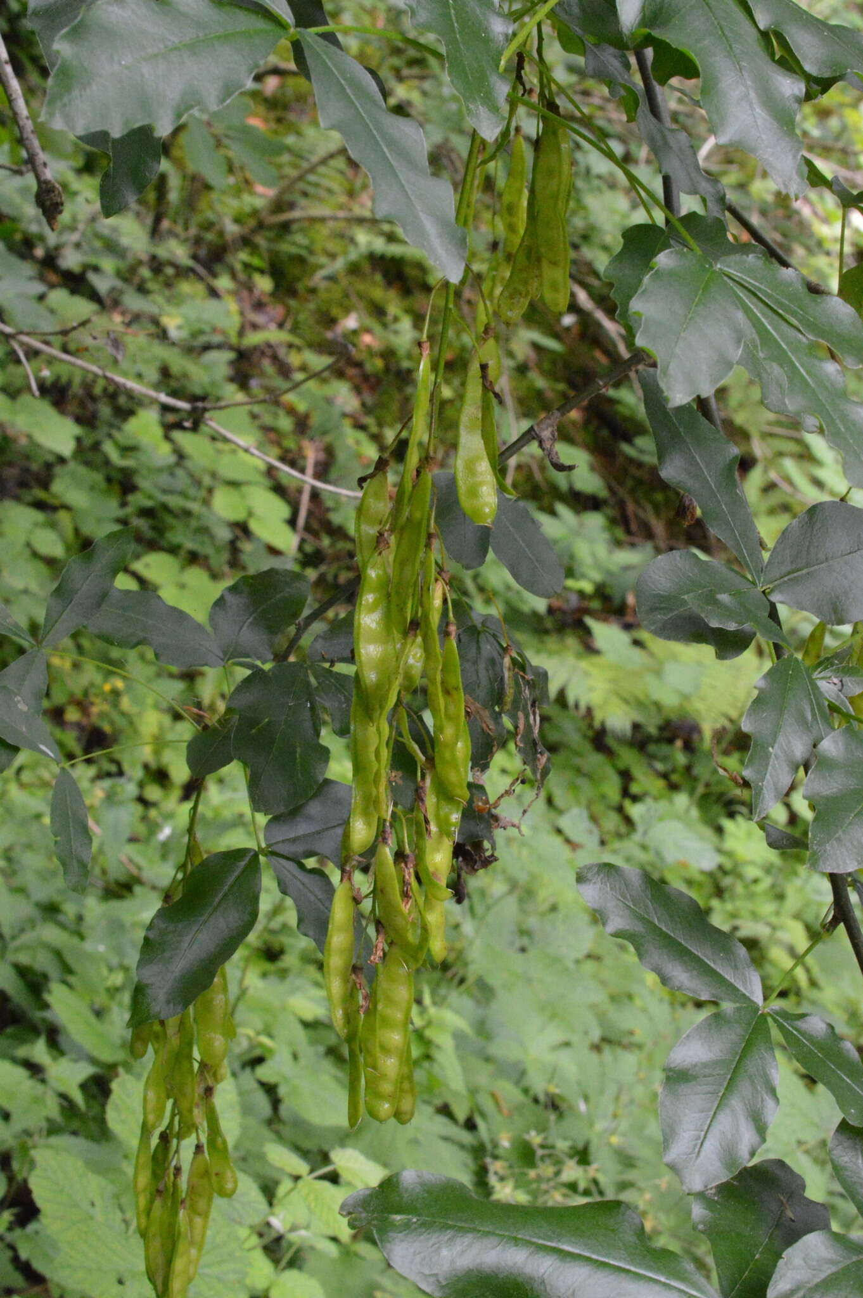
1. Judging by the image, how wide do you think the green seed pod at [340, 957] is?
0.3 inches
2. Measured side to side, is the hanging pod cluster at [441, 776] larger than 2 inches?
Nope
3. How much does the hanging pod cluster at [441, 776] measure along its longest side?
8.4 inches
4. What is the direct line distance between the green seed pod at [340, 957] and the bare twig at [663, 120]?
11.4 inches
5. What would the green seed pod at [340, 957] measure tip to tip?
1.7 inches
